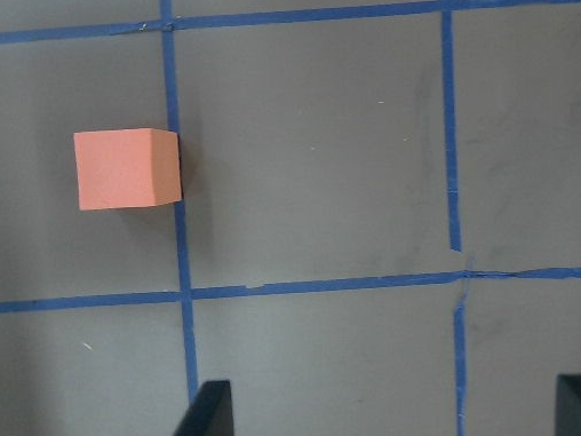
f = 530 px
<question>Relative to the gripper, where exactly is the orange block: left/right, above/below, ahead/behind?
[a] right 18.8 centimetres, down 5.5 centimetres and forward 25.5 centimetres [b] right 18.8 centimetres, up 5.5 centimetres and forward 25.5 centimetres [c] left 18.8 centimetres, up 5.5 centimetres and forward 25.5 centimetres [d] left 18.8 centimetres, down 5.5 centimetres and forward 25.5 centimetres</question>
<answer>[c]</answer>
